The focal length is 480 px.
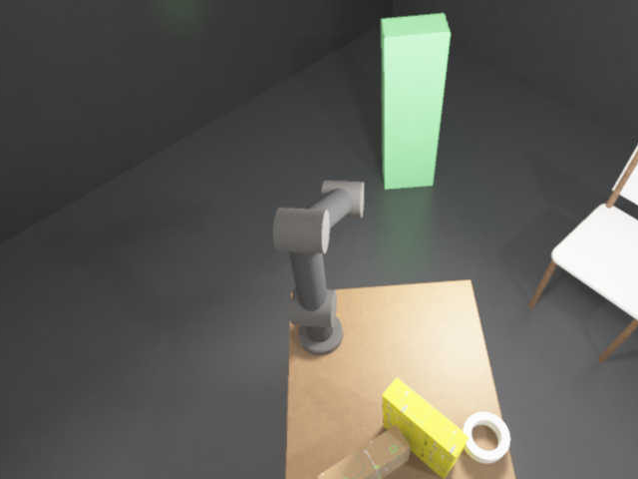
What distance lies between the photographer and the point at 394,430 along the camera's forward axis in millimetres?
1108

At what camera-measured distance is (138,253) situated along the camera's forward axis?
281.2 centimetres

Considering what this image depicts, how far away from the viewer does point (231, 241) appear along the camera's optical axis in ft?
9.14

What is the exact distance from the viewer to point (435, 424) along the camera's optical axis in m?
1.00

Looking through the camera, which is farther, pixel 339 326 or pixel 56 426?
pixel 56 426

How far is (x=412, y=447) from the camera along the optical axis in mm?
1185

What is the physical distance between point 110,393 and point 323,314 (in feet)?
5.20

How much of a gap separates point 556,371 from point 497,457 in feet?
3.90

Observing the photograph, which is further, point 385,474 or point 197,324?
point 197,324

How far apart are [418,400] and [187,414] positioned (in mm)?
1515

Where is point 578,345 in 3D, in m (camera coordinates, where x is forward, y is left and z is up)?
(2.187, -1.225, -0.502)

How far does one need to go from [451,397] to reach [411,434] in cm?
23.2

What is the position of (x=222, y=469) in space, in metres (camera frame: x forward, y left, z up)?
(2.071, 0.411, -0.987)

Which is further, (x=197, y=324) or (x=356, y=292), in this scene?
(x=197, y=324)

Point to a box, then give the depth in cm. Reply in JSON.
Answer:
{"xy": [423, 427], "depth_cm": 100.4}

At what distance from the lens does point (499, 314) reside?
2.33 meters

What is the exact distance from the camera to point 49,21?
2.44 m

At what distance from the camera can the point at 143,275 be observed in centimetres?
271.7
